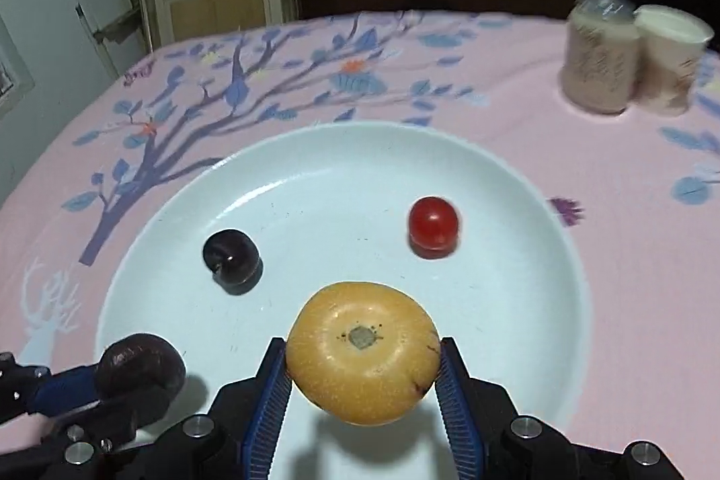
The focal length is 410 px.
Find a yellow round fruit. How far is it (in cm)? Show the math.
Position in the image: (362, 362)
Edges: (298, 314), (429, 390)
Size in the image = sqrt((429 - 298)^2 + (390 - 314)^2) = 151 px
Real size: about 4.1 cm
Distance from the camera = focal length * real size / size in the image = 410 * 4.1 / 151 = 11.1 cm
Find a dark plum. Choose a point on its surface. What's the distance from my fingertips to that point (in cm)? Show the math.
Where the fingertips would meet: pixel (368, 358), depth: about 12.9 cm
Dark plum: pixel (231, 259), depth: about 22.0 cm
Forward = object depth - fingertip depth = 22.0 - 12.9 = 9.1 cm
Right of the fingertips: about -7.4 cm
Down from the fingertips: about -2.9 cm
Distance = sqrt(forward^2 + right^2 + down^2) = sqrt(9.1^2 + (-7.4)^2 + (-2.9)^2) = 12.1 cm
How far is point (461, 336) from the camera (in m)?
0.20
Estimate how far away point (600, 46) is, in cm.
25.5
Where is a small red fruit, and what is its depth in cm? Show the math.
Position in the image: (433, 225)
Edges: (407, 227), (460, 227)
Size in the image = 460 - 407 = 53 px
Real size: about 2.8 cm
Distance from the camera = focal length * real size / size in the image = 410 * 2.8 / 53 = 21.7 cm
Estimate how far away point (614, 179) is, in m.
0.25
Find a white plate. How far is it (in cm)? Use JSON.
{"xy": [510, 204], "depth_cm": 22.0}
